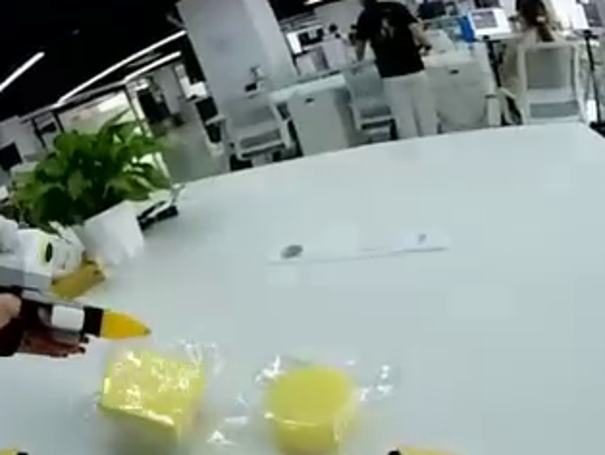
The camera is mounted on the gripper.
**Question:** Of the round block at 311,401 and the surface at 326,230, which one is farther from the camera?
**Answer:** the surface at 326,230

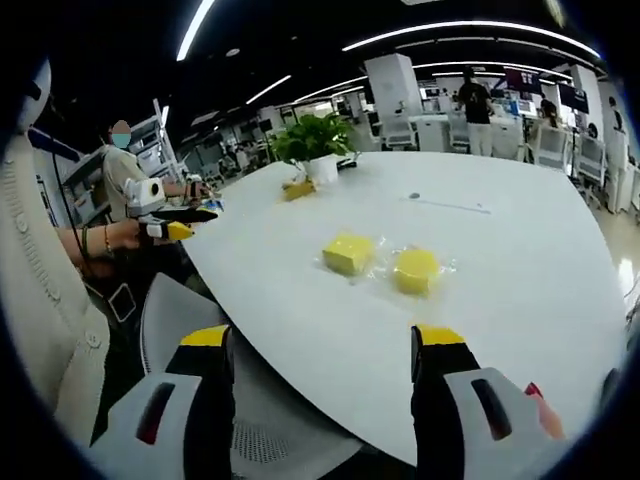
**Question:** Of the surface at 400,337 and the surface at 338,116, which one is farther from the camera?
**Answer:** the surface at 338,116

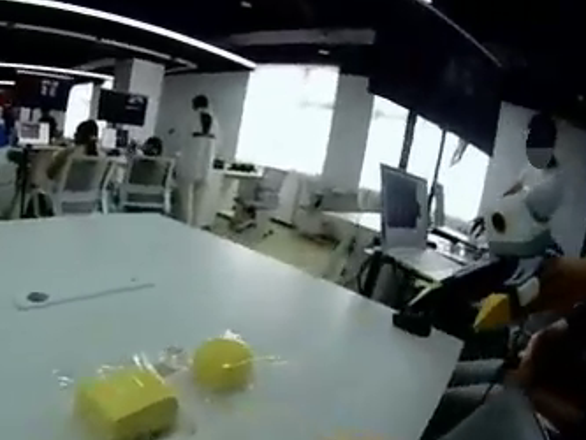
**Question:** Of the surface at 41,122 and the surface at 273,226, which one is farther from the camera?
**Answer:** the surface at 273,226

